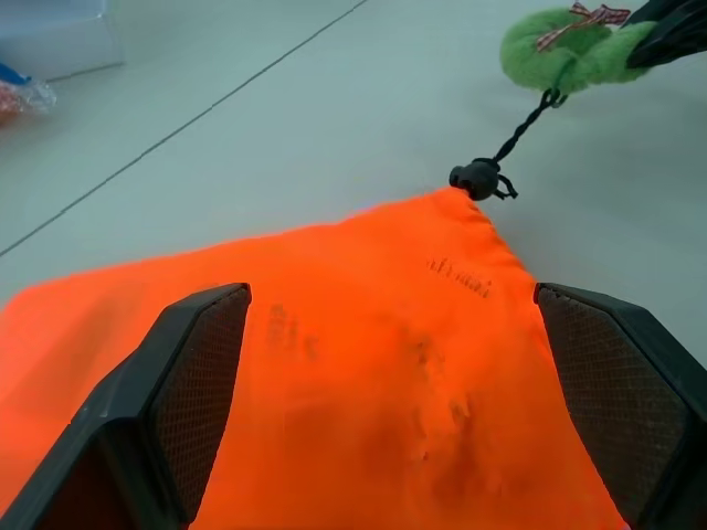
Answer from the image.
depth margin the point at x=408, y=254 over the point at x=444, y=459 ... 4.6 cm.
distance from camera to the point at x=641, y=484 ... 6.6 cm.
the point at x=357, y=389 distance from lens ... 12.9 cm.
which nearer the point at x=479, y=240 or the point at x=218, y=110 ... The point at x=479, y=240.
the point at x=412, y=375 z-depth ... 13.2 cm.
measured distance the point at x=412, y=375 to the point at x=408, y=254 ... 5.0 cm.
